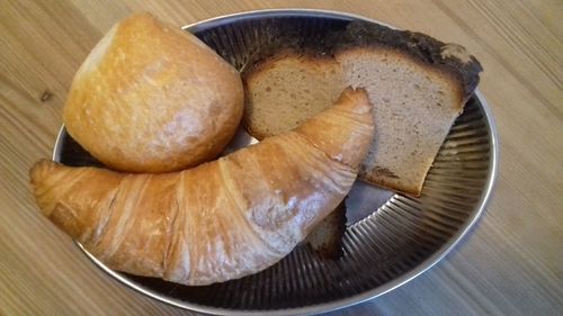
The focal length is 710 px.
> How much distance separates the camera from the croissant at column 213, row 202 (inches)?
13.7 inches.
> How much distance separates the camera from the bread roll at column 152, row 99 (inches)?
13.9 inches.
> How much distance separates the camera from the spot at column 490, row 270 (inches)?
16.0 inches.
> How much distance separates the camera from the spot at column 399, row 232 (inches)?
15.7 inches.
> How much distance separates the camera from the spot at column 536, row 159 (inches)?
16.1 inches.
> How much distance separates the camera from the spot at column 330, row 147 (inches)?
14.0 inches.
